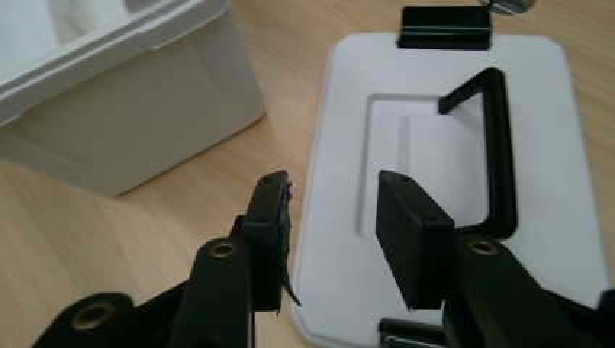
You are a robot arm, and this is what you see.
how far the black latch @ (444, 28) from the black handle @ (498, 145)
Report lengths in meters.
0.115m
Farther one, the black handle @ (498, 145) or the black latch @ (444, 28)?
the black latch
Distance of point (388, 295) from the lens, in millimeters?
185mm
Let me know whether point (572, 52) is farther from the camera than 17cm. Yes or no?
yes
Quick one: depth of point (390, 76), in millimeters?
238mm
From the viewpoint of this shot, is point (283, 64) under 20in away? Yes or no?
yes
